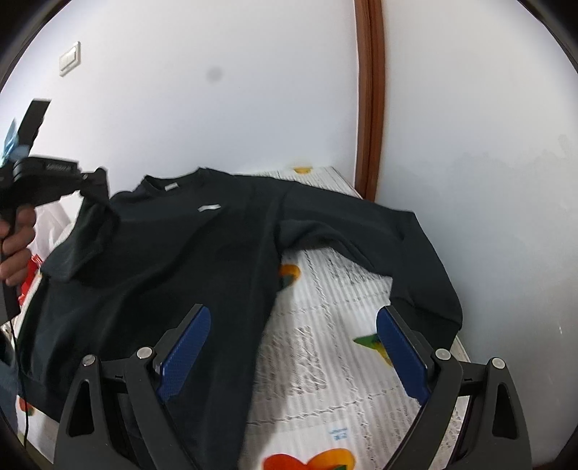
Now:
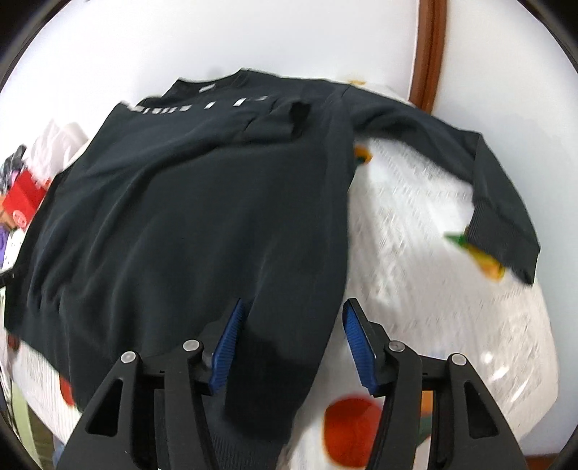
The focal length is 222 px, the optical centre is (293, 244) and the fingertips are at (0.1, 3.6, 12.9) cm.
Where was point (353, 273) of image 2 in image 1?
[276, 381]
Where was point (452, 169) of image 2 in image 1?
[373, 269]
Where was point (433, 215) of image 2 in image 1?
[347, 323]
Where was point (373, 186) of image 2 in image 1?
[296, 304]
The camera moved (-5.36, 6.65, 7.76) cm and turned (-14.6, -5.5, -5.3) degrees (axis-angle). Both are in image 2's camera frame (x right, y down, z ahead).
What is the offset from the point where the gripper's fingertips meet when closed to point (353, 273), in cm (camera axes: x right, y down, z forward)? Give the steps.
In image 1: (276, 381)
Lens distortion: too large to triangulate
Depth ≈ 15.7 cm
Right of the camera ≈ 4.4 cm
Down from the camera ≈ 2.1 cm
Offset = (right, down, depth) - fingertips = (4.4, 2.1, 15.7) - (0.1, 3.6, 12.9) = (4.3, -1.5, 2.8) cm
Between the fingers? no
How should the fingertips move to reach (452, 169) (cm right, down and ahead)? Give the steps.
In image 1: (373, 269)
Lens distortion: too large to triangulate
Depth ≈ 21.0 cm
Right of the camera ≈ 19.6 cm
Down from the camera ≈ -9.3 cm
Offset = (right, down, depth) - fingertips = (19.6, -9.3, 21.0) - (0.1, 3.6, 12.9) = (19.5, -12.9, 8.1) cm
Between the fingers? no
